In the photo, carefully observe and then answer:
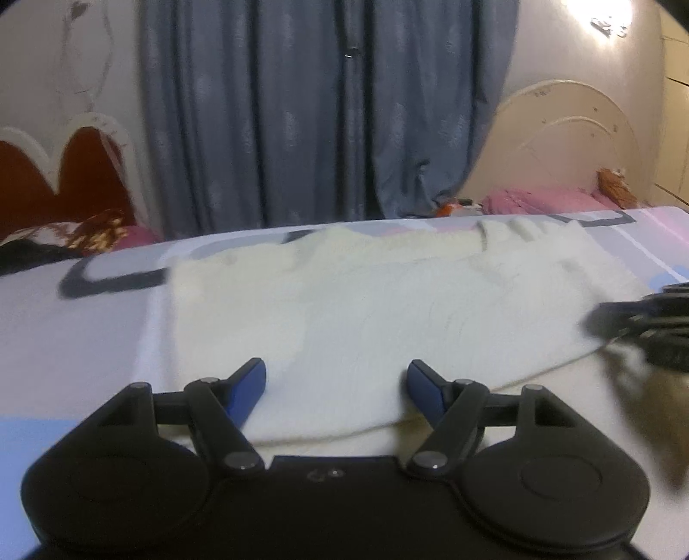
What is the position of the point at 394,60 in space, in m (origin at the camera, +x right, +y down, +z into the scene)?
(0.192, -0.773, 0.855)

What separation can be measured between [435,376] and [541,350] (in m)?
0.09

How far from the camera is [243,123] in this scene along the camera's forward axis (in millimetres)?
892

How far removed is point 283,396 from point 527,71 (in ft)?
5.14

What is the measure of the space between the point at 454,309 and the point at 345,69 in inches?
40.44

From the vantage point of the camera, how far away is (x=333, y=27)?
802mm

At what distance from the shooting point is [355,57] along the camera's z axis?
2.828 ft

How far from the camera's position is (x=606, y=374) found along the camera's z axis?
0.14 metres

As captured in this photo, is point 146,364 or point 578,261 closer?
point 146,364

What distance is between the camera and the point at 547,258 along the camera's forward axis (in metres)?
0.25

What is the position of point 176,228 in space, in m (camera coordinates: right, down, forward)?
(-0.581, -0.229, 1.047)

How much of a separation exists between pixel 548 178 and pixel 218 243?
162.7cm

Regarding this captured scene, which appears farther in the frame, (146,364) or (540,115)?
(540,115)

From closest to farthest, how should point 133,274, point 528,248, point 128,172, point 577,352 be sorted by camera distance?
point 577,352 → point 133,274 → point 528,248 → point 128,172

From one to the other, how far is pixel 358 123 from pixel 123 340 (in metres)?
1.04

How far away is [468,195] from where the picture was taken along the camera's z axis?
1.25m

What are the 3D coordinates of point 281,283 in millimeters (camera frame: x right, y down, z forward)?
(-38, -6, 221)

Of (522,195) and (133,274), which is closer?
(133,274)

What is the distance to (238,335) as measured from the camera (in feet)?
0.59

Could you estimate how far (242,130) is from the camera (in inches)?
35.56

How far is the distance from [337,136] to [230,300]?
1002 mm

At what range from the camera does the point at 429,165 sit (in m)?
1.05

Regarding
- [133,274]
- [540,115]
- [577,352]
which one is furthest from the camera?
[540,115]
